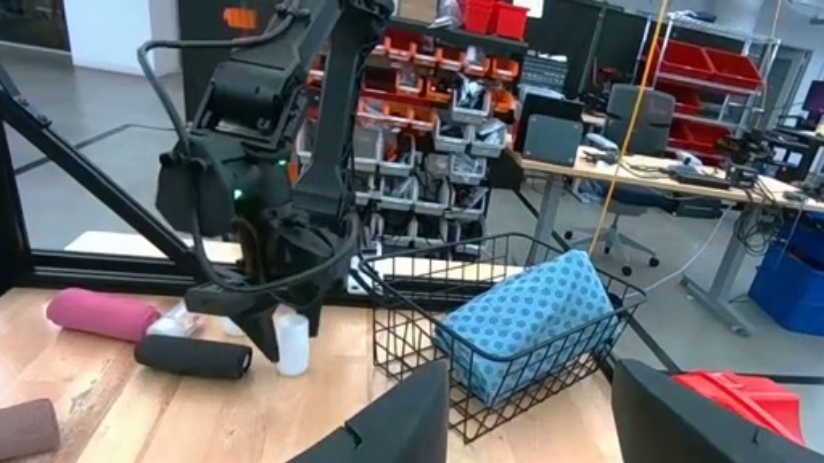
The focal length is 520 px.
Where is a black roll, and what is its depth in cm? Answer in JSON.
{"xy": [203, 359], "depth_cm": 52.6}
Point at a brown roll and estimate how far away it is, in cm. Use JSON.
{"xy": [10, 433], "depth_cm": 40.3}
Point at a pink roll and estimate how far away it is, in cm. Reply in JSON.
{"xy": [102, 314], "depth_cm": 55.5}
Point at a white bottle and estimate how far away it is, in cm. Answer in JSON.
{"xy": [292, 323], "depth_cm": 54.0}
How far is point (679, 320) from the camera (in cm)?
286.1
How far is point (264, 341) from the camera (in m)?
0.52
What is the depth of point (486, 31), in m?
2.09
